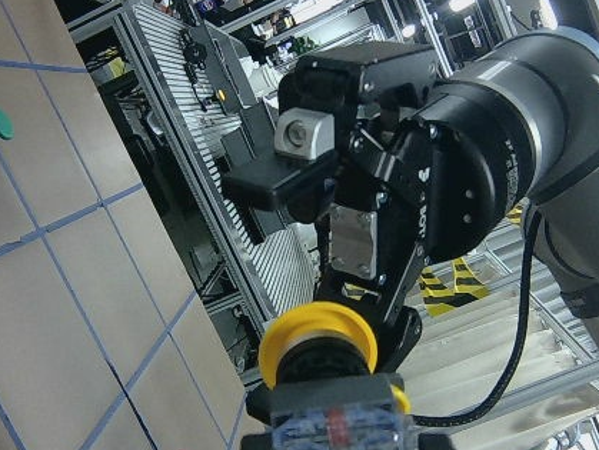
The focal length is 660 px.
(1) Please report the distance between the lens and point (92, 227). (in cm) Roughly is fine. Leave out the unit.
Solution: 101
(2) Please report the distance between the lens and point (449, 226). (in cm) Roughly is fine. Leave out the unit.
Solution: 29
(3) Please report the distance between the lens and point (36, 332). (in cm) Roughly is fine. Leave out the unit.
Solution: 75
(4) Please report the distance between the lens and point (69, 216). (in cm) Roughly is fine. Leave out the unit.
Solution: 95
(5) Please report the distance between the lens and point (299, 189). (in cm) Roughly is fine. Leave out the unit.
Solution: 23
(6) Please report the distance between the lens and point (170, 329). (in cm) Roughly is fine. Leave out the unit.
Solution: 115
